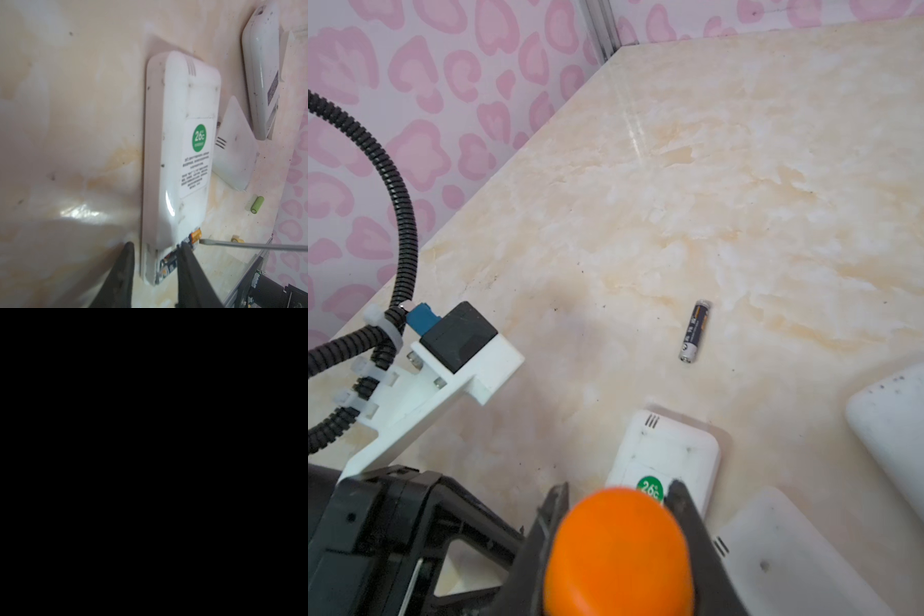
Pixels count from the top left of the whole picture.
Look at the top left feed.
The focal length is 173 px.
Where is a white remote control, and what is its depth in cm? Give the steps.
Location: (182, 149)
Edges: (175, 269), (184, 54)
Size in the image = sqrt((184 - 175)^2 + (269 - 54)^2) = 215 px
Real size: about 11.9 cm
Depth = focal length * real size / size in the image = 173 * 11.9 / 215 = 9.6 cm
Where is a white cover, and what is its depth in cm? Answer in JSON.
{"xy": [234, 149], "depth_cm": 14.2}
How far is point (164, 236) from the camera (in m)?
0.10
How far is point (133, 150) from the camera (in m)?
0.09
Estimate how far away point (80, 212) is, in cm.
7.5
